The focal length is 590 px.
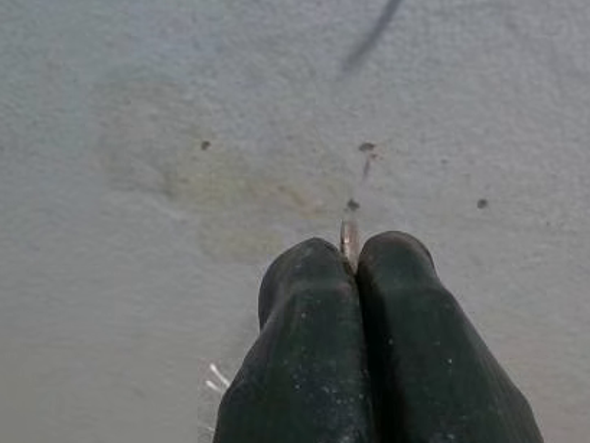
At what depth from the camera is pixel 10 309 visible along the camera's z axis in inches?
12.27

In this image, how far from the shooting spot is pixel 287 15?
0.711 ft

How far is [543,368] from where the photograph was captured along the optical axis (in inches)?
10.12

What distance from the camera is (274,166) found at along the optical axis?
0.24m

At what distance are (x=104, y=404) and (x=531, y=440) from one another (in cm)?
31.1

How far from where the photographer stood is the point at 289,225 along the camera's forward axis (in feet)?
0.84

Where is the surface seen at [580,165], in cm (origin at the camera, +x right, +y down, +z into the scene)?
(10.7, -2.1, 21.7)

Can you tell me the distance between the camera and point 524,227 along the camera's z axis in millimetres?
232

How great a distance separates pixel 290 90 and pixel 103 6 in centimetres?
7.8

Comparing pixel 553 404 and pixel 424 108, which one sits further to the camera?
pixel 553 404

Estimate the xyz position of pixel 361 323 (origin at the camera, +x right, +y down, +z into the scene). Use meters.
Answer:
(0.008, 0.013, 0.073)

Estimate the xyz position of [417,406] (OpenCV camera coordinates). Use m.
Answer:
(0.013, 0.019, 0.061)

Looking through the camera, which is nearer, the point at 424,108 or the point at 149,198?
the point at 424,108

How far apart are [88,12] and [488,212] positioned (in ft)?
0.57

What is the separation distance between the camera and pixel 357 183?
24.0cm

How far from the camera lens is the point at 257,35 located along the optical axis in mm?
222

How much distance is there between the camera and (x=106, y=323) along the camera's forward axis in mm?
303

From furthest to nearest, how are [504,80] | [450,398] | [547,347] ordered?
[547,347]
[504,80]
[450,398]

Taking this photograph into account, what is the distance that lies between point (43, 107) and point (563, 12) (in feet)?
0.68

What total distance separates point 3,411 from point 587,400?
1.050 ft

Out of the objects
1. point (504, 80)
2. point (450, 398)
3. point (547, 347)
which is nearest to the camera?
point (450, 398)

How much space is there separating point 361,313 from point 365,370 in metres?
0.01

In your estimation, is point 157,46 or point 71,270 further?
point 71,270
